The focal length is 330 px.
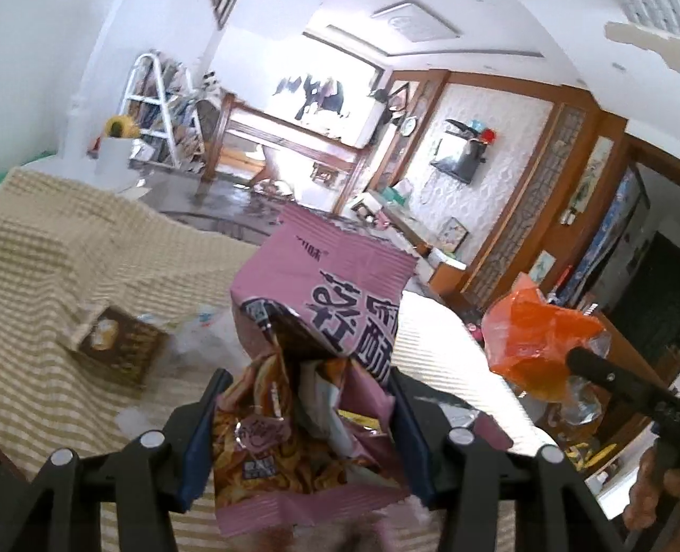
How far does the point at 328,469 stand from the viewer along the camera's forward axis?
0.276 ft

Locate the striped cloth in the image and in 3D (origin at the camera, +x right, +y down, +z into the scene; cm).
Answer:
[44, 256], at (-29.9, -2.6, 23.3)

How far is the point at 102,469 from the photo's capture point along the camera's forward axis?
0.053m

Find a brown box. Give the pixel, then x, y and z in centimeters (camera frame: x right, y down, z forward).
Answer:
[119,343], at (-17.1, 5.2, 21.0)

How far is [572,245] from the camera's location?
208.9 centimetres

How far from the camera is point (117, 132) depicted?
0.405 m

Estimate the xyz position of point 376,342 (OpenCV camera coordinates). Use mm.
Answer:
(11, 20, 99)

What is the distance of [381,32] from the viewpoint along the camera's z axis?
353.5cm

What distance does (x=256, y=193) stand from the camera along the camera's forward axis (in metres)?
0.782

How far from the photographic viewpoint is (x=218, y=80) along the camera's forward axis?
10.087ft

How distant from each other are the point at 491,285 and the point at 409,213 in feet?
5.294

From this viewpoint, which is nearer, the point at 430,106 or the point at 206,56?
the point at 206,56

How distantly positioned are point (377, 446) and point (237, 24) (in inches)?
157.18

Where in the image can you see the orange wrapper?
(534, 335)

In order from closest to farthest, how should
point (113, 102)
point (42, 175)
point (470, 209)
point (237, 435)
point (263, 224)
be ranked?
point (237, 435) → point (42, 175) → point (263, 224) → point (113, 102) → point (470, 209)

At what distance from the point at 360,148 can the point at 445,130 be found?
342.0cm

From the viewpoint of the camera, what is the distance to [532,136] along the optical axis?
2545mm

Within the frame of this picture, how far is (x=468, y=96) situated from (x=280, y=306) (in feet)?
14.245

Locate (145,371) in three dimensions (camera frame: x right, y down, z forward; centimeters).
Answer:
(-14.9, 7.3, 21.3)

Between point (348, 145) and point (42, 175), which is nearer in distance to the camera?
point (42, 175)
